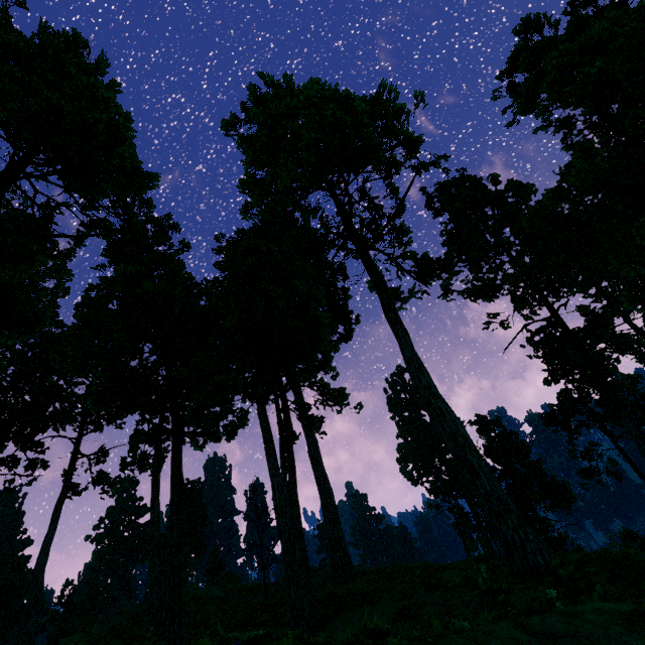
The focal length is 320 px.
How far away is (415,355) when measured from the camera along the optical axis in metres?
16.8

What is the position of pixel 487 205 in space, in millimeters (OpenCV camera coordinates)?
(15360, -10945, 30062)

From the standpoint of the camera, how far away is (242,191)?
2206 cm

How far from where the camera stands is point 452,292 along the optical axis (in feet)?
82.2

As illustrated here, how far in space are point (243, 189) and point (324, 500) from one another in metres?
21.9

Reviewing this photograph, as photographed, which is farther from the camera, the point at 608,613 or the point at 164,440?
the point at 164,440

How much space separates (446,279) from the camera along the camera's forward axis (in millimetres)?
22453

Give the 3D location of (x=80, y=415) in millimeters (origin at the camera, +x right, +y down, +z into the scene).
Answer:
(-24496, 9422, 32594)

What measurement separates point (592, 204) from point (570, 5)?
18.3 metres

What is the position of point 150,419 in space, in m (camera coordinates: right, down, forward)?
(-21.61, 12.23, 40.56)

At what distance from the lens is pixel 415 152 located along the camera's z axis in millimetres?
23547

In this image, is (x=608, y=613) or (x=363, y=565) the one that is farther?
(x=363, y=565)

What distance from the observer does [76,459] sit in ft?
91.7

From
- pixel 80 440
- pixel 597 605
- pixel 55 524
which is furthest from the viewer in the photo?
pixel 80 440

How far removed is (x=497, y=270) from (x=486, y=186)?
9492 millimetres

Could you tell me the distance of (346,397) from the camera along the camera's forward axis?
1864 centimetres

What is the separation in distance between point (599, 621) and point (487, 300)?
80.2 ft

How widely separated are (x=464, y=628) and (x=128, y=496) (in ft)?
301

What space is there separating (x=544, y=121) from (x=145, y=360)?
33.1 m

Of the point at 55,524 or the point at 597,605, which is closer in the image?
the point at 597,605

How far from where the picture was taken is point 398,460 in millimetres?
59062

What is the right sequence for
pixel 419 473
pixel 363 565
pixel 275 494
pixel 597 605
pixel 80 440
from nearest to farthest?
pixel 597 605
pixel 275 494
pixel 363 565
pixel 80 440
pixel 419 473

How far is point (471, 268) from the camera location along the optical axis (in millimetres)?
31250
